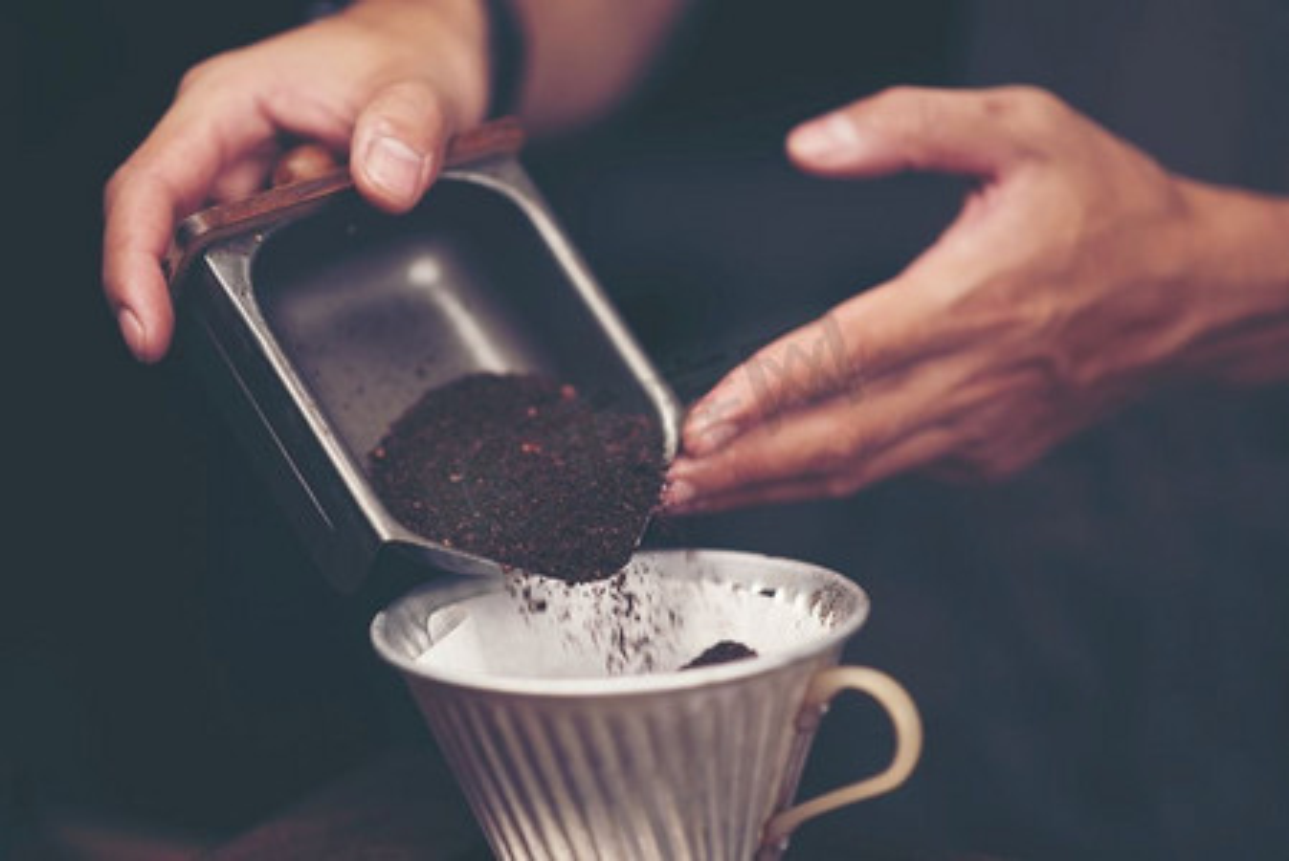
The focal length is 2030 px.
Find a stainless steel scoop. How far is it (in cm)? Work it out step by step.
Pixel: (391, 328)
Endpoints: (202, 374), (592, 282)
Size in the image = √((592 - 202)² + (374 - 282)²) = 401 px
Actual size ≈ 11.0 cm
Depth = focal length × actual size / size in the image = 2030 × 11.0 / 401 = 55.7 cm
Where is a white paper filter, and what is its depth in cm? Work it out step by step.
Pixel: (612, 627)
Endpoints: (429, 638), (828, 615)
Size in the image = √((828 - 429)² + (638 - 615)²) = 400 px
Actual size ≈ 9.8 cm
Depth = focal length × actual size / size in the image = 2030 × 9.8 / 400 = 49.7 cm
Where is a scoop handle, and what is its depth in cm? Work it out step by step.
Pixel: (314, 196)
Endpoints: (170, 245), (521, 127)
Size in the image = √((521 - 170)² + (245 - 127)²) = 370 px
Actual size ≈ 9.4 cm
Depth = focal length × actual size / size in the image = 2030 × 9.4 / 370 = 51.6 cm
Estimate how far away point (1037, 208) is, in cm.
61.7
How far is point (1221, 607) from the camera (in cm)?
75.6
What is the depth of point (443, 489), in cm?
51.4
